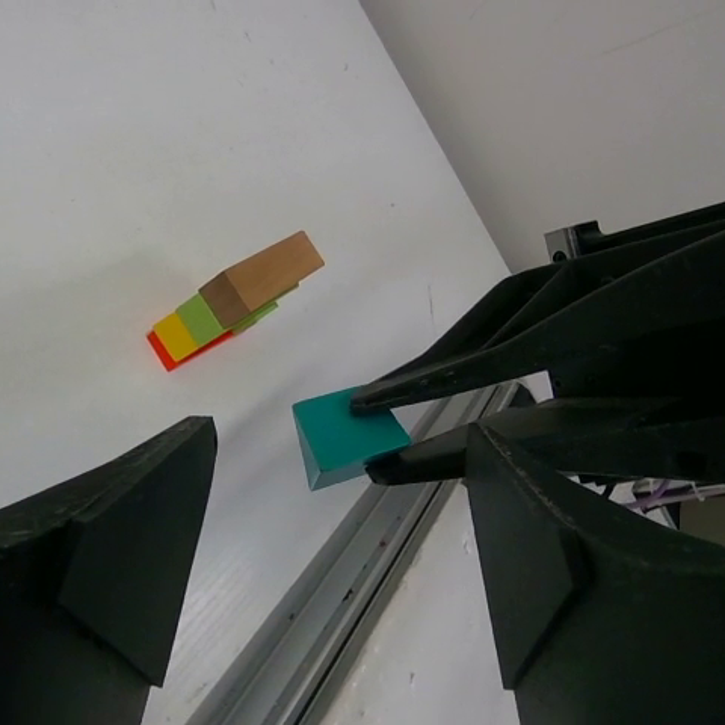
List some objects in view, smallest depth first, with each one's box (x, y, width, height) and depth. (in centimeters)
1. brown wooden block: [199, 231, 126, 97], 31.0 cm
2. green block: [177, 293, 50, 54], 31.9 cm
3. yellow block: [154, 313, 44, 49], 33.6 cm

